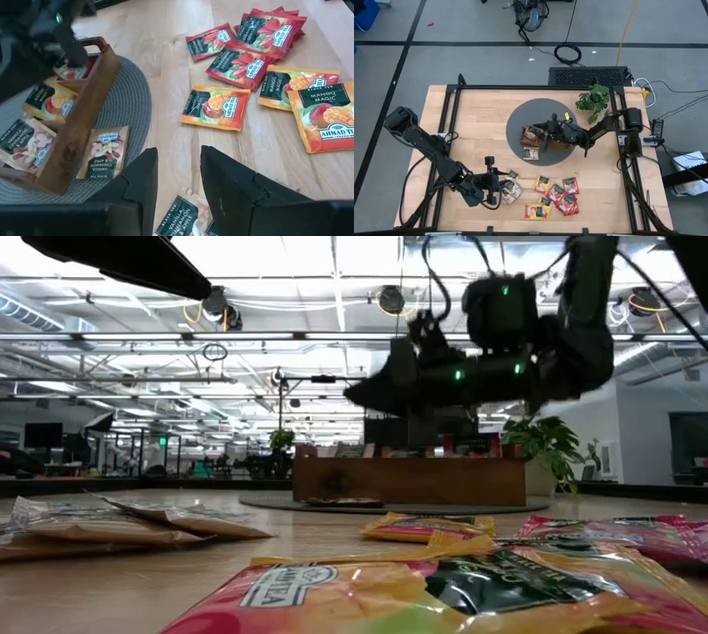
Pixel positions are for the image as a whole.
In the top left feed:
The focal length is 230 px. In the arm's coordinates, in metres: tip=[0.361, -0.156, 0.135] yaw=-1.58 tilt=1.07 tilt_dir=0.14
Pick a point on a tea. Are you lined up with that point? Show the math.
Tea: at (331, 116)
Going straight down, the gripper lands at: (207, 226)
Error right in the picture ≈ 0.142 m
Error up in the picture ≈ 0.089 m
Picture right, in the arm's axes = (cos(yaw), sin(yaw)) = (cos(-1.58), sin(-1.58)) = (-0.009, -1.000)
Picture up, in the arm's axes = (-sin(yaw), cos(yaw)) = (1.000, -0.009)
Move = error right * picture right + error up * picture up = 0.142 * (-0.009, -1.000) + 0.089 * (1.000, -0.009) = (0.088, -0.143) m
Goal = tip + move = (0.361, -0.156) + (0.088, -0.143) = (0.449, -0.299) m
Distance to move = sqrt(0.088^2 + (-0.143)^2) = 0.168 m
Lined up (within 0.02 m)? 0.168 >= 0.02, so no
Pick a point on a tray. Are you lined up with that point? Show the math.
Tray: at (74, 114)
Going straight down, the gripper lands at: (207, 226)
Error right in the picture ≈ -0.157 m
Error up in the picture ≈ 0.145 m
Picture right, in the arm's axes = (cos(yaw), sin(yaw)) = (cos(-1.58), sin(-1.58)) = (-0.009, -1.000)
Picture up, in the arm's axes = (-sin(yaw), cos(yaw)) = (1.000, -0.009)
Move = error right * picture right + error up * picture up = -0.157 * (-0.009, -1.000) + 0.145 * (1.000, -0.009) = (0.146, 0.156) m
Goal = tip + move = (0.361, -0.156) + (0.146, 0.156) = (0.507, 0.000) m
Distance to move = sqrt(0.146^2 + 0.156^2) = 0.214 m
Lined up (within 0.02 m)? 0.214 >= 0.02, so no
